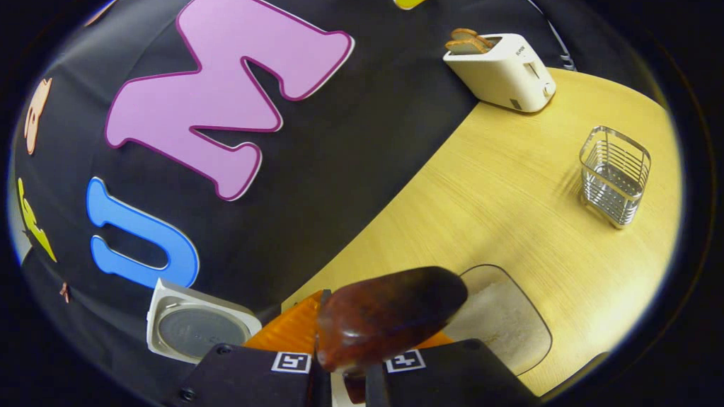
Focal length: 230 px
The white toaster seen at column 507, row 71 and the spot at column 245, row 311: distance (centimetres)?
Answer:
66.0
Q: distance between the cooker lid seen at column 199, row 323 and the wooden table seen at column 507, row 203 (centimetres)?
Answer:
58.8
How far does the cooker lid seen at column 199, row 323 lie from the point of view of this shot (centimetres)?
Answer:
28.0
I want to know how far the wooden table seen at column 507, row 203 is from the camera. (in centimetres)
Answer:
32.8
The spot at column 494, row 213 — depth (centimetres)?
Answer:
34.0
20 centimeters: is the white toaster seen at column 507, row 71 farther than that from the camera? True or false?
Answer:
True.
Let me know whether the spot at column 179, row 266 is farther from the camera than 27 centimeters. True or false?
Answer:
True.
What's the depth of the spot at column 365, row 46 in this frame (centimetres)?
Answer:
29.2
